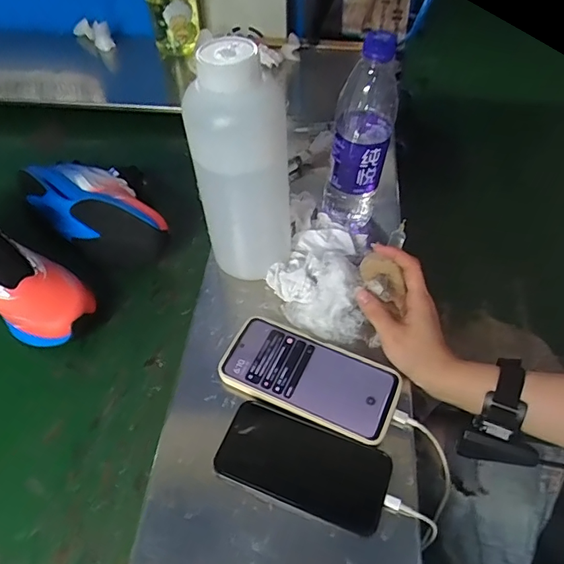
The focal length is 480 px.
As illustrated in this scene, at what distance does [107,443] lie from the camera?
0.482 m

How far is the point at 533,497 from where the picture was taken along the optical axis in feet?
1.549

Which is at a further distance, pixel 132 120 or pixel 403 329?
pixel 132 120

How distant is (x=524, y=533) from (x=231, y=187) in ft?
1.443

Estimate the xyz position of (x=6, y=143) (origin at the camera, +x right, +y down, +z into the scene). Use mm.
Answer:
(-491, -247, 854)

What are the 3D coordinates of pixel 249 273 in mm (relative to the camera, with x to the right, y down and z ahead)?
(-37, -10, 557)

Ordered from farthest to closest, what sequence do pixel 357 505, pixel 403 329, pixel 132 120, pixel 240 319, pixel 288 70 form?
pixel 288 70 > pixel 132 120 > pixel 240 319 > pixel 403 329 > pixel 357 505

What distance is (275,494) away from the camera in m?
0.410

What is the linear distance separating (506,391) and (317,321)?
0.634 ft

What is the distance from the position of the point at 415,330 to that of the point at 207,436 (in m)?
0.221

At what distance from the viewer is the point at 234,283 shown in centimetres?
56.3

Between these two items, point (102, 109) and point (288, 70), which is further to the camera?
point (288, 70)

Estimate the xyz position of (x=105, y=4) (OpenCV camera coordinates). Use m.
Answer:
(-0.312, -0.492, 0.848)

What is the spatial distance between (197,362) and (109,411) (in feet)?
0.351

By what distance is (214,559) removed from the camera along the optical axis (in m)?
0.388

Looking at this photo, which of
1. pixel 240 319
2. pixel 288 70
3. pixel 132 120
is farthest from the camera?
pixel 288 70

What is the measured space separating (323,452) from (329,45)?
2.476 feet

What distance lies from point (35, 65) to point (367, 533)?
1055 mm

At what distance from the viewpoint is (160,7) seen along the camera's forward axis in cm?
79.2

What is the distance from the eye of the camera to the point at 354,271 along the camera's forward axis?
0.514 meters

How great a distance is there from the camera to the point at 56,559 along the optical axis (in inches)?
16.36

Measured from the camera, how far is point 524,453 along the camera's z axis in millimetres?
461

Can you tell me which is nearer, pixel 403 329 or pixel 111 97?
pixel 403 329
